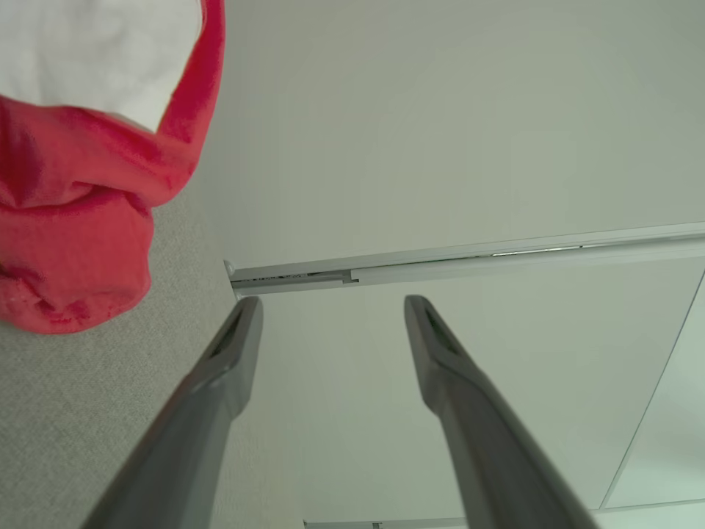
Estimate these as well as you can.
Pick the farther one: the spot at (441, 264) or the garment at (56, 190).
spot at (441, 264)
